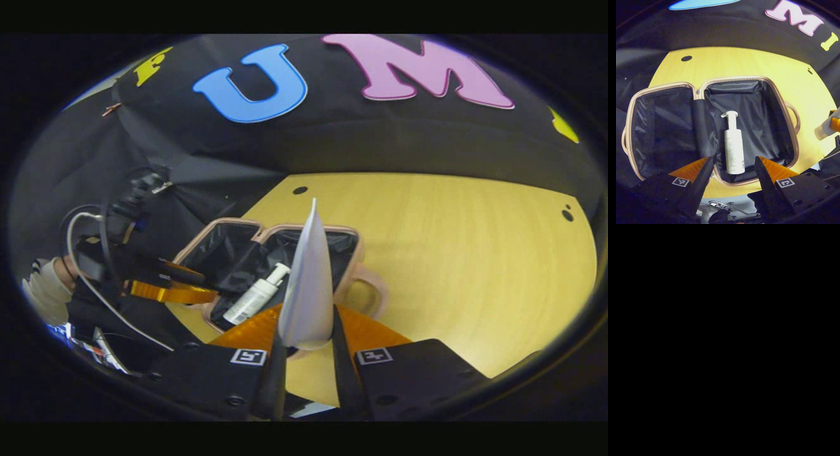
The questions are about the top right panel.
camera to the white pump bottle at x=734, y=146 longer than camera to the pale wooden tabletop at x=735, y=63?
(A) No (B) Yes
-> A
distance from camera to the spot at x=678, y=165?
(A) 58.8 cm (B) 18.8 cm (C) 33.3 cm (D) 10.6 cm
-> B
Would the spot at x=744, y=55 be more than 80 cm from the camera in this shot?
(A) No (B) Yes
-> A
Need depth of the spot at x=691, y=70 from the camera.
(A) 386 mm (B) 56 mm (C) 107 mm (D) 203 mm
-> A
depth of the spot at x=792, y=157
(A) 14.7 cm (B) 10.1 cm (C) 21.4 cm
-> C
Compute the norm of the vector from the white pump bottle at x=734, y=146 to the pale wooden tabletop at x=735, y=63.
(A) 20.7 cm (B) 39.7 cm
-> B
